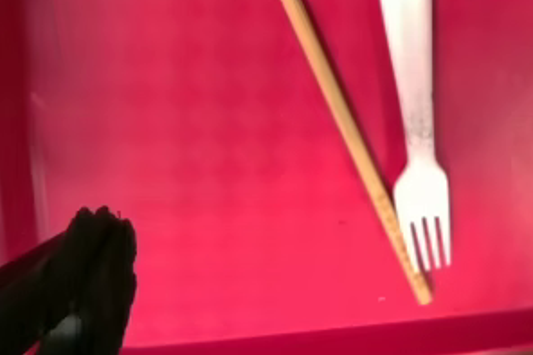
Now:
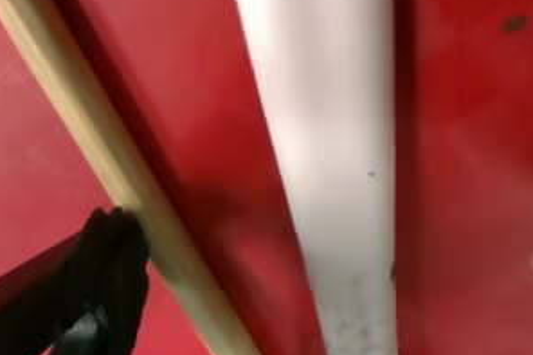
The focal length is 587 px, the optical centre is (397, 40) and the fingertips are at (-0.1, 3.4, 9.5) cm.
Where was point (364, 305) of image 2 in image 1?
[421, 108]
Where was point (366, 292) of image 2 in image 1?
[422, 102]
